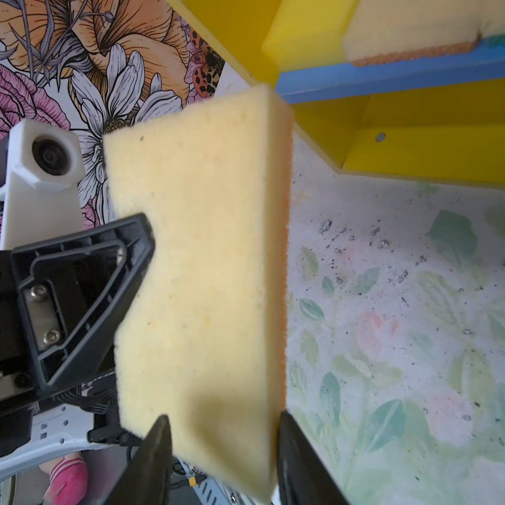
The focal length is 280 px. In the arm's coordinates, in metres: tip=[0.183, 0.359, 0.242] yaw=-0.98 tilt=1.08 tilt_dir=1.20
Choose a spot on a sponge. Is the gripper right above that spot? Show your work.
Sponge: at (198, 167)
Spot straight below the gripper: (415, 394)
Offset right in the image ≈ 0.021 m, ignoring height (the point only appears left of the landing spot because of the viewpoint)
Offset up in the image ≈ 0.071 m
Image right, in the arm's axes = (cos(yaw), sin(yaw)) = (cos(-0.98), sin(-0.98)) = (0.557, -0.830)
Image up, in the arm's axes = (-sin(yaw), cos(yaw)) = (0.830, 0.557)
Move = offset right × image right + offset up × image up = 0.021 × (0.557, -0.830) + 0.071 × (0.830, 0.557) = (0.071, 0.022) m
New position = tip + move = (0.183, 0.359) + (0.071, 0.022) = (0.254, 0.381) m
Distance to move = √(0.071² + 0.022²) = 0.074 m
Lined up (within 0.02 m)? 0.074 ≥ 0.02, so no
